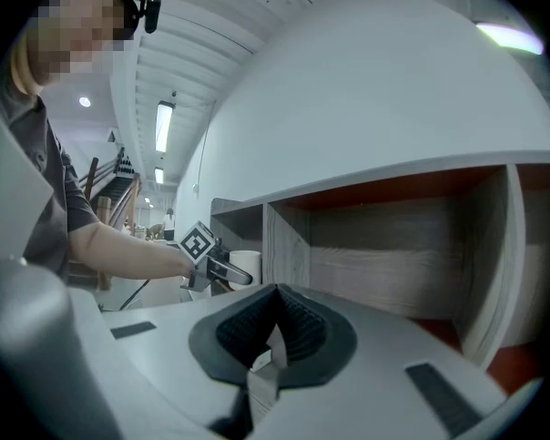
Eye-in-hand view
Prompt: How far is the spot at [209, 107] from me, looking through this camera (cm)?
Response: 152.0

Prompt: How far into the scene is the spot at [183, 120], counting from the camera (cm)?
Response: 169.6

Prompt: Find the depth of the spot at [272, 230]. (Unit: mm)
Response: 239

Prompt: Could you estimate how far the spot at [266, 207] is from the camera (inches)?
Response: 9.2

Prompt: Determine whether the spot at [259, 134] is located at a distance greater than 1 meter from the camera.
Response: no

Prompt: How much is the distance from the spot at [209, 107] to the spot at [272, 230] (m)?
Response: 2.279

